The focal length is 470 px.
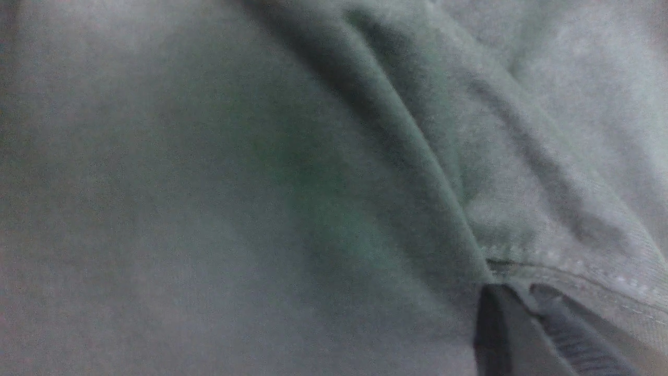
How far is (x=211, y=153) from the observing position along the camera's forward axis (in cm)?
14.5

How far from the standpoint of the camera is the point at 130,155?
145 millimetres

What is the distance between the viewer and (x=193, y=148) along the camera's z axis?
0.145 meters

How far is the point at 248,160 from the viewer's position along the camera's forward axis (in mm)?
146

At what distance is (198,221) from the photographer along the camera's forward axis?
14.4cm

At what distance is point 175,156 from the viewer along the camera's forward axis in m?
0.145

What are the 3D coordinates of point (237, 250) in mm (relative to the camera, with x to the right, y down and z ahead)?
(-32, 17, 144)

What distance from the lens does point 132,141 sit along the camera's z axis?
0.476 feet

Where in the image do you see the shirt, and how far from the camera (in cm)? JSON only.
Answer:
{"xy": [209, 183], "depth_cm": 14.5}

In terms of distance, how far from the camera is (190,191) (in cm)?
14.5
